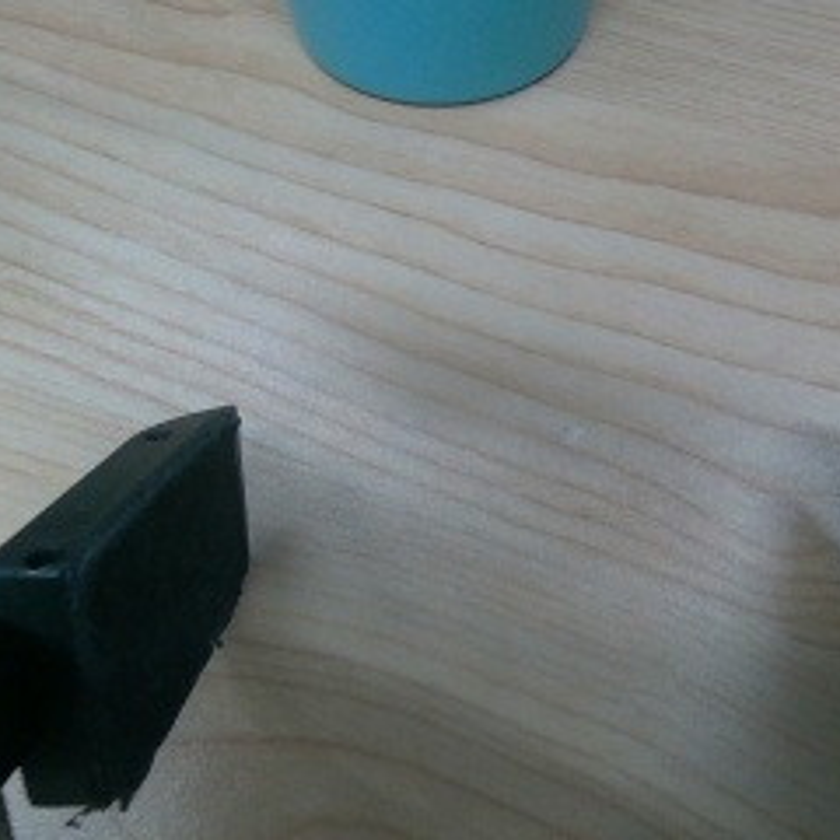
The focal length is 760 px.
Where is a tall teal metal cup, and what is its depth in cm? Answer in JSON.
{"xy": [418, 50], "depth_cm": 13.1}
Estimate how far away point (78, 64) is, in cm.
15.0
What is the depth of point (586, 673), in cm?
9.6
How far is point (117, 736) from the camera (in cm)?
6.1
